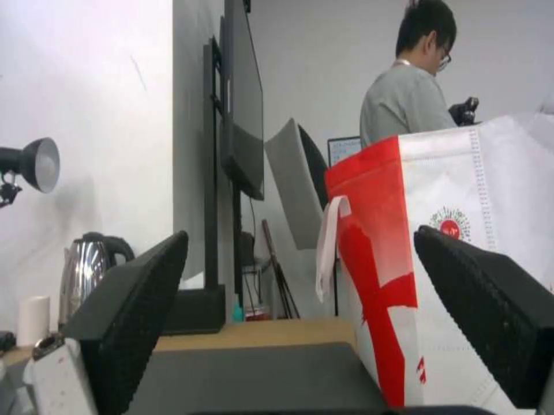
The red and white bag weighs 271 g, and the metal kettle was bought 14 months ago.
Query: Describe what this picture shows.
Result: Between two dark gripper fingers, a red and white bag stands by a tabletop with a metal kettle and a lamp on the left, while a person in a grey shirt and glasses is in the background near a wall-side screen.
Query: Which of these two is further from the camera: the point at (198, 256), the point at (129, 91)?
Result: The point at (198, 256) sits farther back.
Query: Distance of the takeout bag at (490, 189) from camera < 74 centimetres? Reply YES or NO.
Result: YES
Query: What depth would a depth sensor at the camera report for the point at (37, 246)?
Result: Close to 96.6 centimetres.
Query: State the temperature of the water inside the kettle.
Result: Can't tell from the photo
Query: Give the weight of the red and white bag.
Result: The red and white bag weighs 271 g.
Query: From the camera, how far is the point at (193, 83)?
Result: Approximately 113.6 centimetres.
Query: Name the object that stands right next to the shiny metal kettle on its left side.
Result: A white cylindrical cup
